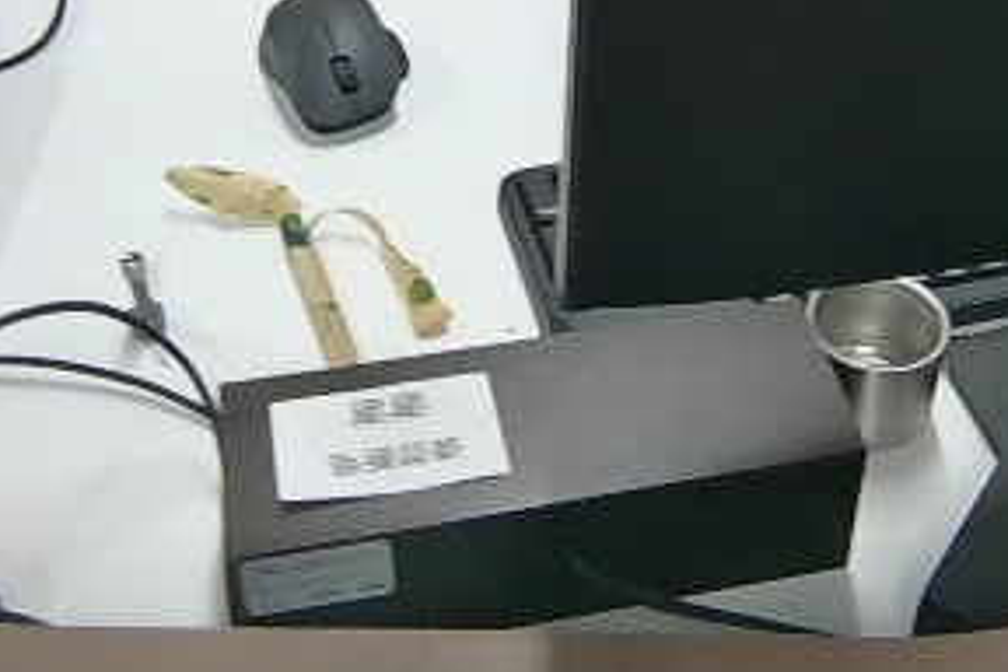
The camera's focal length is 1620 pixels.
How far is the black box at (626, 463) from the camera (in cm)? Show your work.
Actual span ~ 22.4 cm
Edges: (225, 528), (854, 427)
Span in pixels = sqrt((854 - 225)**2 + (528 - 427)**2) = 637 px
Distance from the camera = focal length * actual span / span in pixels = 1620 * 22.4 / 637 = 57.0 cm
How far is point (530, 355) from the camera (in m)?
0.613
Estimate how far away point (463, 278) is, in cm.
74.1
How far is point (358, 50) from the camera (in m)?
0.828
